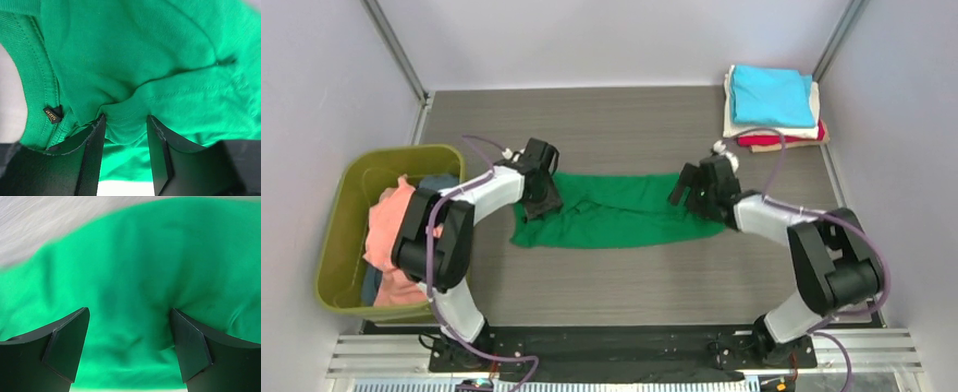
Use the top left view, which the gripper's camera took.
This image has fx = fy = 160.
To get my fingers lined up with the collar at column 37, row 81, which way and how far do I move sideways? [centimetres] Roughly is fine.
left 7 cm
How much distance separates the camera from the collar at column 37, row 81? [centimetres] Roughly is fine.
about 13 cm
